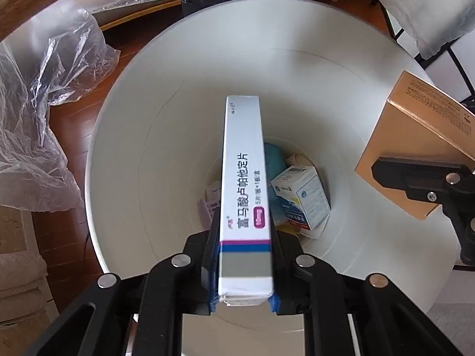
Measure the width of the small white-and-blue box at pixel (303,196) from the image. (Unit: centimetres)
6.0 cm
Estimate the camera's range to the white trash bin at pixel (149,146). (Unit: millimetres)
181 mm
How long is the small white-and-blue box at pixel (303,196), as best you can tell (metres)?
0.088 m
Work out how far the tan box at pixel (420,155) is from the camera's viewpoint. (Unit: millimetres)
93 mm
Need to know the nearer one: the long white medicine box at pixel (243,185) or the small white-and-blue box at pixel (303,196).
The long white medicine box
